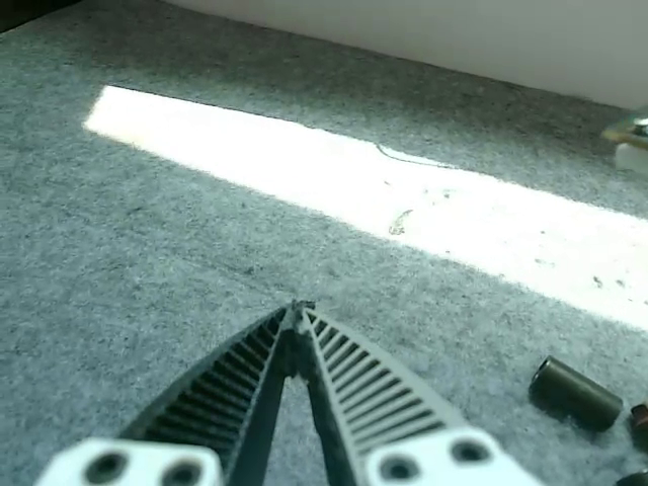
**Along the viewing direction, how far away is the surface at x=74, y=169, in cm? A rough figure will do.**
Roughly 31 cm.

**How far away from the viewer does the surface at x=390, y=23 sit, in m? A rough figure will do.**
0.42 m from the camera.

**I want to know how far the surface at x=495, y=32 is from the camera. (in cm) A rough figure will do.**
Around 40 cm.

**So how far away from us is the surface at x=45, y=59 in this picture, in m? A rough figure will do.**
Around 0.41 m.

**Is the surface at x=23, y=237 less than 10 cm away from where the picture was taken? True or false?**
False.

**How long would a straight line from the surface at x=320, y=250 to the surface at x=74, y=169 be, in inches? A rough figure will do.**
Roughly 7 in.

